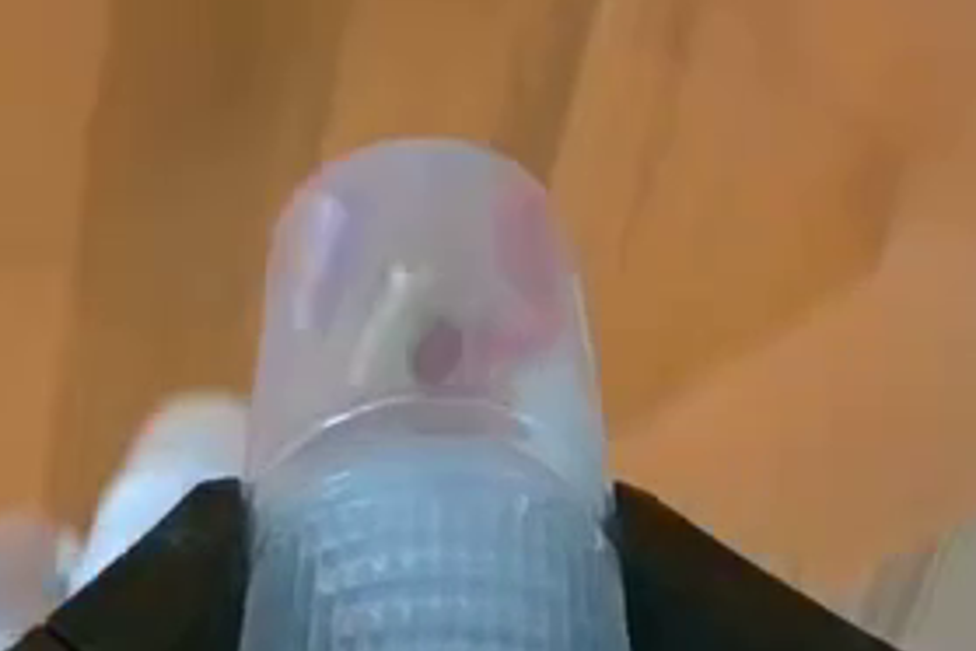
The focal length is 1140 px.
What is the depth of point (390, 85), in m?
0.22
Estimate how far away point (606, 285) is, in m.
0.23
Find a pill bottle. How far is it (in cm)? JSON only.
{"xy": [428, 502], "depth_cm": 9.4}
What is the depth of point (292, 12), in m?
0.22
